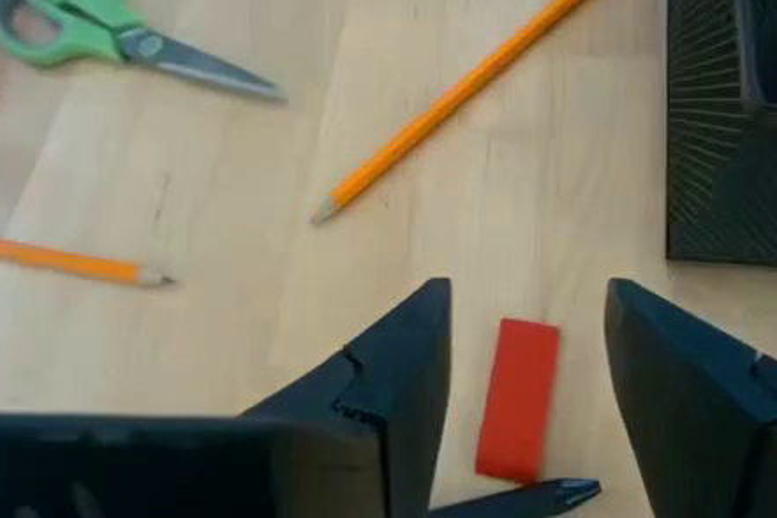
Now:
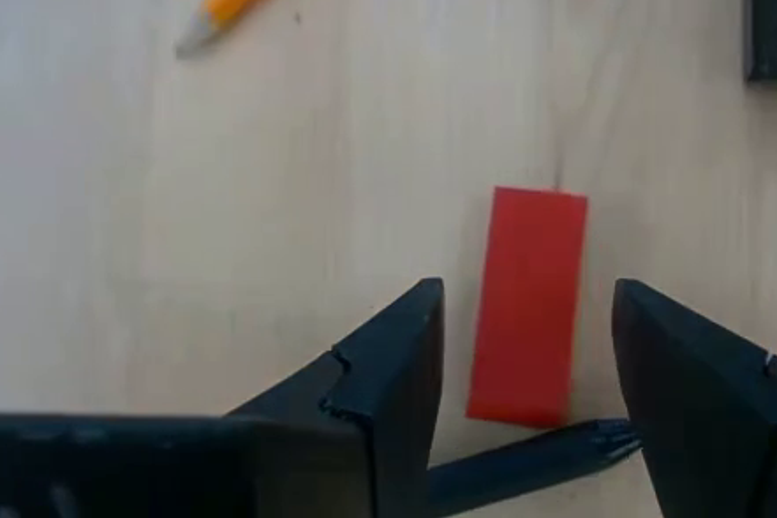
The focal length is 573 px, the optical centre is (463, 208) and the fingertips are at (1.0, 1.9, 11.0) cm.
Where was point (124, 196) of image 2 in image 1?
[267, 311]
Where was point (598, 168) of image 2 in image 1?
[568, 313]
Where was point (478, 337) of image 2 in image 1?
[483, 415]
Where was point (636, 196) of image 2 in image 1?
[592, 333]
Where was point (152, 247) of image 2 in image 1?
[281, 347]
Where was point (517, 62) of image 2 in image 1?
[521, 241]
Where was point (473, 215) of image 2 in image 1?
[486, 339]
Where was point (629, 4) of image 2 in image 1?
[594, 208]
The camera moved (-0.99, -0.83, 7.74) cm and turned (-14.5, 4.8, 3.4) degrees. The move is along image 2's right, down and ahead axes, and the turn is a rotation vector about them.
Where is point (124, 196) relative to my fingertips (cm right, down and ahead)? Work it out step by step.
In image 1: (267, 311)
Lens distortion: small
Without the rotation = (267, 311) rotated by (14.5, -4.8, -3.4) degrees = (217, 179)
Parallax in x = 217 − 124 = 93 px
Pixels from centre = 217 − 463 = -246 px
Depth = (focal length × move right − pixels from centre × move ahead) ÷ parallax = (573 × (-0.99) − (-246) × 7.74) ÷ 93 = (-567.27 − (-1904.04)) ÷ 93 = 1336.77 ÷ 93 = 14.4 cm
Right of the camera = (x − centre x) × depth ÷ focal length = (124 − 463) × 14.4 ÷ 573 = -8.5 cm
Down from the camera = (y − centre y) × depth ÷ focal length = (196 − 208) × 14.4 ÷ 573 = -0.3 cm
Offset = (right, down, depth) − fingertips = (-8.5, -0.3, 14.4) − (1.0, 1.9, 11.0) = (-9.5, -2.2, 3.4) cm
Between the fingers? no
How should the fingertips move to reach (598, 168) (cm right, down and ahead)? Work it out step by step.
In image 1: (568, 313)
Lens distortion: small
Without the rotation = (568, 313) rotated by (14.5, -4.8, -3.4) degrees = (519, 162)
Parallax in x = 519 − 598 = -79 px
Pixels from centre = 519 − 463 = 56 px
Depth = (focal length × move right − pixels from centre × move ahead) ÷ parallax = (573 × (-0.99) − 56 × 7.74) ÷ (-79) = (-567.27 − 433.44) ÷ (-79) = -1000.71 ÷ (-79) = 12.7 cm
Right of the camera = (x − centre x) × depth ÷ focal length = (598 − 463) × 12.7 ÷ 573 = 3.0 cm
Down from the camera = (y − centre y) × depth ÷ focal length = (168 − 208) × 12.7 ÷ 573 = -0.9 cm
Offset = (right, down, depth) − fingertips = (3.0, -0.9, 12.7) − (1.0, 1.9, 11.0) = (2.0, -2.8, 1.7) cm
Between the fingers? no
